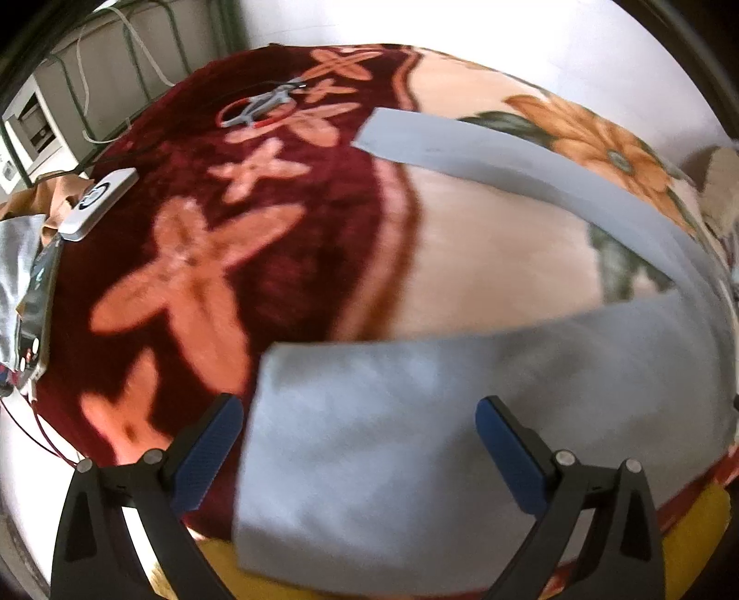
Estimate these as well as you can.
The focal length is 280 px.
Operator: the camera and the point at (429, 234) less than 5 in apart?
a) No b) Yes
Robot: a) No
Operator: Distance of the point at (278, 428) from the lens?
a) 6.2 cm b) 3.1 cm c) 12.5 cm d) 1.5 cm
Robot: c) 12.5 cm
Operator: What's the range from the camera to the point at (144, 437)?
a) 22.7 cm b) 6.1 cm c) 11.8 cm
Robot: c) 11.8 cm
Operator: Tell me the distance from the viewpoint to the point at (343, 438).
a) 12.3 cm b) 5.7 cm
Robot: a) 12.3 cm
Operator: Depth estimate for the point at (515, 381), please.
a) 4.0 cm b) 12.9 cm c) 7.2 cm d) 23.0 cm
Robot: b) 12.9 cm
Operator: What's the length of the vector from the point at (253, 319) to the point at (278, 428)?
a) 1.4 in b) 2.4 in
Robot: b) 2.4 in
